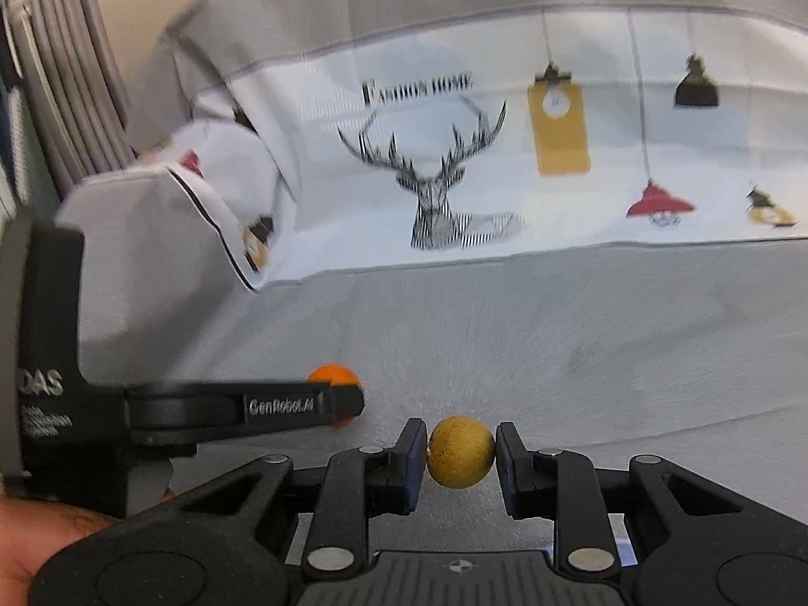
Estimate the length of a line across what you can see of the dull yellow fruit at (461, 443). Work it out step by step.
Real size ≈ 2.3 cm
Endpoints: (461, 416), (461, 488)
Apparent size = 488 − 416 = 72 px
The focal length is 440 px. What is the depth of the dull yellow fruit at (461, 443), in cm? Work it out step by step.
Depth = focal length × real size / apparent size = 440 × 2.3 / 72 = 14.1 cm
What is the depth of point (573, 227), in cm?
44.3
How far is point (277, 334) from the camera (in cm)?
39.0
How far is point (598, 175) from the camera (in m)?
0.47
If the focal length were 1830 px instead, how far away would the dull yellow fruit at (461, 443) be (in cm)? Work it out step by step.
Depth = focal length × real size / apparent size = 1830 × 2.3 / 72 = 58.5 cm
